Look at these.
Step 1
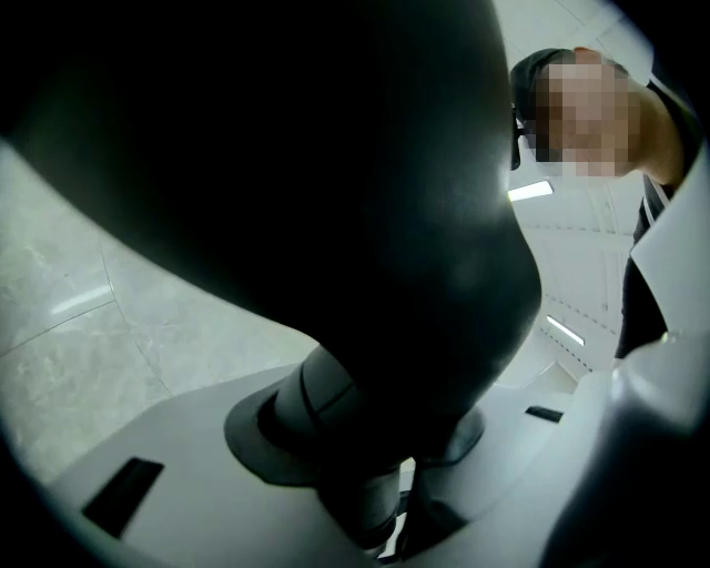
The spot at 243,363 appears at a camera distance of 16 inches.
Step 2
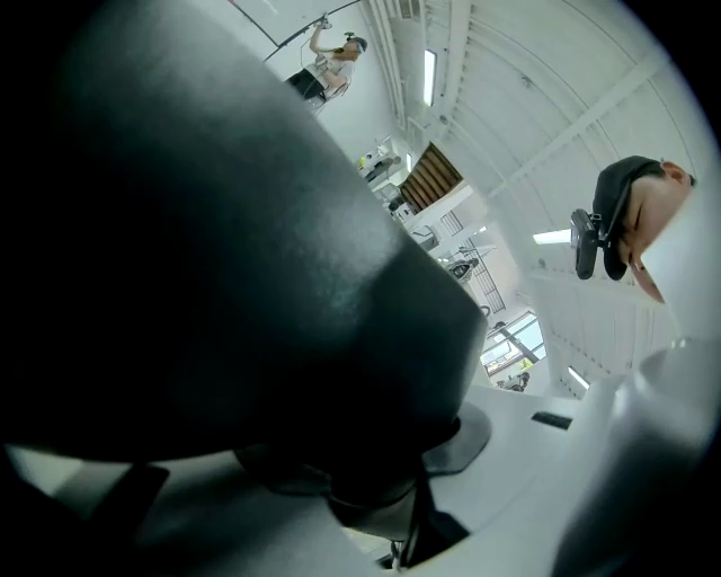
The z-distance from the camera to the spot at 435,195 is 180 inches.
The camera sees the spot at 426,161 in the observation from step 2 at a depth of 161 inches.
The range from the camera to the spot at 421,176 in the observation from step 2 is 179 inches.
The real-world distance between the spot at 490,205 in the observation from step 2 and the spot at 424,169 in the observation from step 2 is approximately 90 inches.
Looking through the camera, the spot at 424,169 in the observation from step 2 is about 171 inches away.
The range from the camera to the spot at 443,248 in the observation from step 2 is 146 inches.
